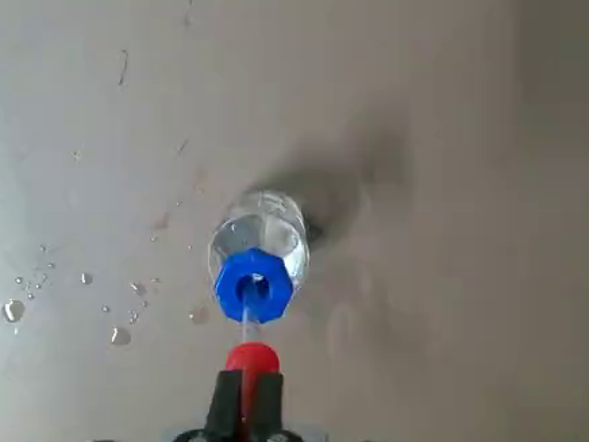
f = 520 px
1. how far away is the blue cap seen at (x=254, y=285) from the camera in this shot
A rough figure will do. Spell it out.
Twenty-four centimetres.
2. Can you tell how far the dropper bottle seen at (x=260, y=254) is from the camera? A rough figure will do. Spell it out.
Twenty-four centimetres.
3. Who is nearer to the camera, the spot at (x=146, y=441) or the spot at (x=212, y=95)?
The spot at (x=212, y=95).
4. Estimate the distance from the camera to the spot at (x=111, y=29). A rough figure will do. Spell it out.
Thirty-one centimetres.
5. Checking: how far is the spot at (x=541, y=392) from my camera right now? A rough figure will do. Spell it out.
Thirty-eight centimetres.
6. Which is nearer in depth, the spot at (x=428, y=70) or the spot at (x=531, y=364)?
The spot at (x=428, y=70).
